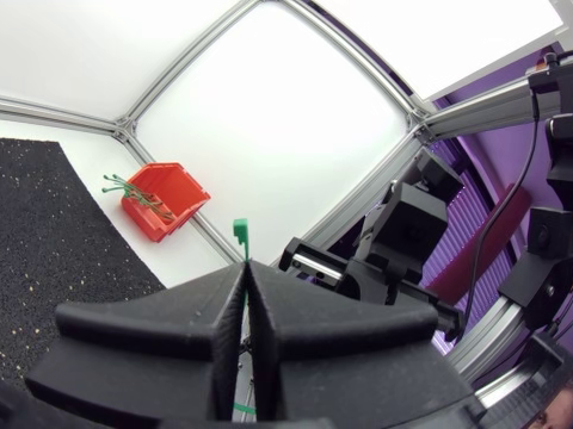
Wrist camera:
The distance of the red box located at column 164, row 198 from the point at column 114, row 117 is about 351 mm.
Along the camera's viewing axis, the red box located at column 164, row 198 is 724 mm out.
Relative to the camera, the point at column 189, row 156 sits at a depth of 824 mm.
